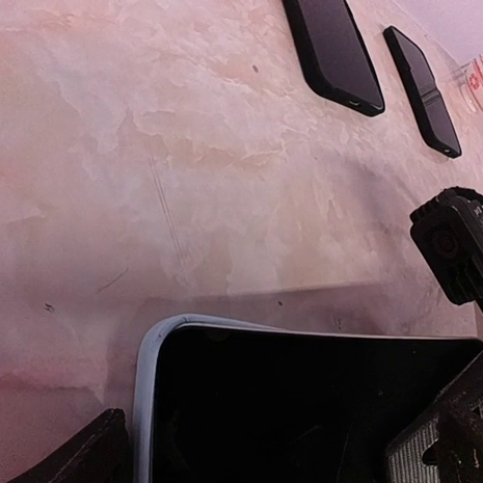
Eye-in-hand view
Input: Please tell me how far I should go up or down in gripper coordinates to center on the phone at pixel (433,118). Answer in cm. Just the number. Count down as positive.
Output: -6.1
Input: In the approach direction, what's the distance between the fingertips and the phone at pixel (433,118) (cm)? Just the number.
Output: 27.5
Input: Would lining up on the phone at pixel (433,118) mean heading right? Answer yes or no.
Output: yes
